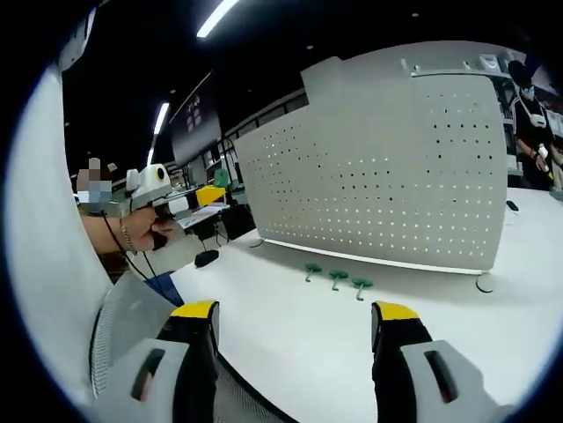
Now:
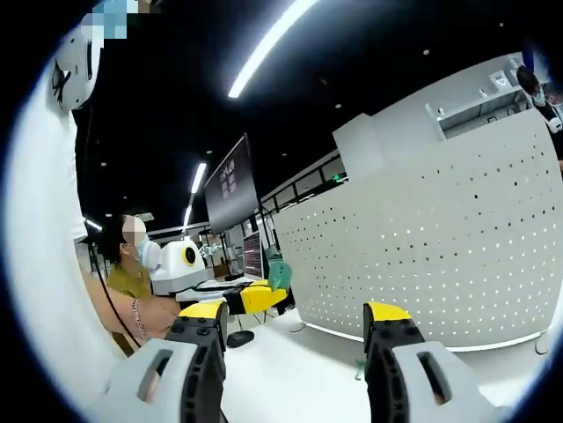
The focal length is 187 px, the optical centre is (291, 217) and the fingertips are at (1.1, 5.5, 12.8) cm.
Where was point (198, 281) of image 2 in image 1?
[166, 192]
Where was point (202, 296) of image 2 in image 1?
[171, 200]
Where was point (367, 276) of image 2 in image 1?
[324, 198]
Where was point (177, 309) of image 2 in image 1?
[153, 216]
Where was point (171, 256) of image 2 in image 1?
[147, 175]
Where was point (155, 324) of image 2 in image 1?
[137, 231]
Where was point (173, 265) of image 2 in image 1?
[149, 182]
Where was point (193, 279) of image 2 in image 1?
[163, 191]
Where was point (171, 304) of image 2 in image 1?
[150, 211]
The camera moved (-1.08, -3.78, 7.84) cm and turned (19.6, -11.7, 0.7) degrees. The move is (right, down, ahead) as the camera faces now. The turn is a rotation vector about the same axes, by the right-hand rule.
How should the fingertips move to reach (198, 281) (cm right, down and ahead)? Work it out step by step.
In image 1: (166, 192)
Lens distortion: too large to triangulate
Depth ≈ 22.1 cm
Right of the camera ≈ -12.8 cm
Down from the camera ≈ 8.8 cm
From the fingertips = (right, down, depth) - fingertips = (-12.8, 8.8, 22.1) - (1.1, 5.5, 12.8) = (-13.9, 3.3, 9.3) cm
If I closed now, would that point be between the fingertips? no
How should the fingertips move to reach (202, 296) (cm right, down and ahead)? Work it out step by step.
In image 1: (171, 200)
Lens distortion: too large to triangulate
Depth ≈ 17.8 cm
Right of the camera ≈ -10.0 cm
Down from the camera ≈ 8.9 cm
From the fingertips = (right, down, depth) - fingertips = (-10.0, 8.9, 17.8) - (1.1, 5.5, 12.8) = (-11.1, 3.4, 5.0) cm
If I closed now, would that point be between the fingertips? no
